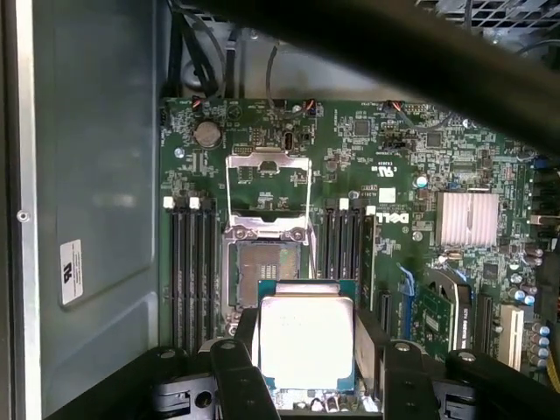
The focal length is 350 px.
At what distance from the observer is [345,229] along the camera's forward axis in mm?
277

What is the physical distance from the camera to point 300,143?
277 mm

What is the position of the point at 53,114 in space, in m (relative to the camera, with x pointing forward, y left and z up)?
(0.148, 0.098, 0.043)

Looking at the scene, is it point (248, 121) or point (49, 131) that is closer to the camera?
point (49, 131)

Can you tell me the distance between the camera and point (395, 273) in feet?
0.928

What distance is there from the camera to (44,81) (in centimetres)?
13.9

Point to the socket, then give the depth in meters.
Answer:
(263,267), 0.280 meters

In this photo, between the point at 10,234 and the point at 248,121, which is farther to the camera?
the point at 248,121

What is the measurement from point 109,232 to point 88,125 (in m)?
0.065

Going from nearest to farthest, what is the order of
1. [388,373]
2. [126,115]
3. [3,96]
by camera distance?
[388,373] → [3,96] → [126,115]

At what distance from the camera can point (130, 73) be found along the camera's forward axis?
0.751ft

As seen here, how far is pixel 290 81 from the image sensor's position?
0.289 meters

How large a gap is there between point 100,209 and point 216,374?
0.143 meters

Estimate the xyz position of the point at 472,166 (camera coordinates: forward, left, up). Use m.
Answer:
(0.276, -0.154, 0.038)

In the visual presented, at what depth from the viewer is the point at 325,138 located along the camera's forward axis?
276mm

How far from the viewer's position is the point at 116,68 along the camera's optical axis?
8.17 inches

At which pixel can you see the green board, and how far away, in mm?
(385, 175), 277 mm

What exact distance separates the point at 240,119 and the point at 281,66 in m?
0.060

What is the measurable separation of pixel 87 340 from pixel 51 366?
0.031 meters
